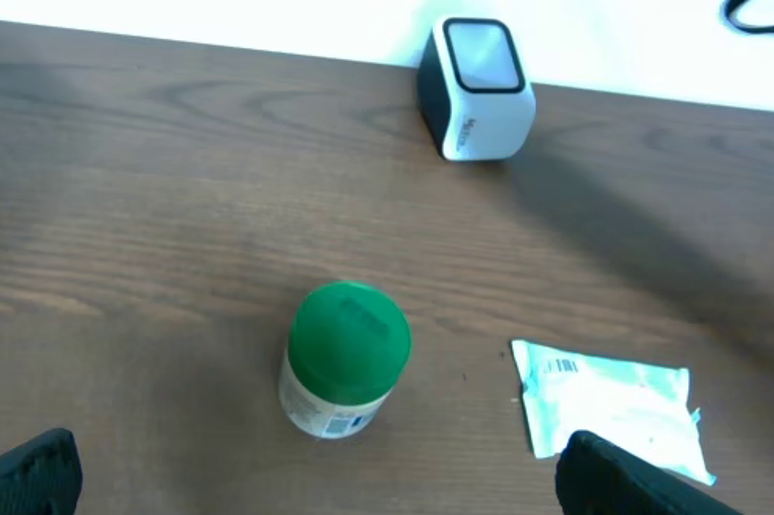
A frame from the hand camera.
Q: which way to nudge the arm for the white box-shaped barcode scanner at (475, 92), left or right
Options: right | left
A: right
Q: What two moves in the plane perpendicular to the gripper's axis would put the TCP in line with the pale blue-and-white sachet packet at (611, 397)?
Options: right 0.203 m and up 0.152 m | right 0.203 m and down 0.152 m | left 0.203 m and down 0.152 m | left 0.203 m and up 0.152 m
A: right 0.203 m and down 0.152 m
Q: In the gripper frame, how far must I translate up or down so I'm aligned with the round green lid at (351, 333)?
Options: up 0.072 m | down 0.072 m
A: down 0.072 m
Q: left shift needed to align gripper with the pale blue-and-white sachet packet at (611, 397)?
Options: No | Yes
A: No
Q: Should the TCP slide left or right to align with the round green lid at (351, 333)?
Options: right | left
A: right
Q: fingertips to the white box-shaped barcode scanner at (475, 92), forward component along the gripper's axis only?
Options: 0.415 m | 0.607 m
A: 0.415 m
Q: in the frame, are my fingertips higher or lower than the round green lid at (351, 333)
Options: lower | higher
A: lower
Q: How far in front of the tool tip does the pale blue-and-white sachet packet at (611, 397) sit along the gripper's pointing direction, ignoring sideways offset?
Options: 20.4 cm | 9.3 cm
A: 20.4 cm
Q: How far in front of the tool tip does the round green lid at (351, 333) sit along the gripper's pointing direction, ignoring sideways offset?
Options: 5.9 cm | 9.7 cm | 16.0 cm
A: 16.0 cm
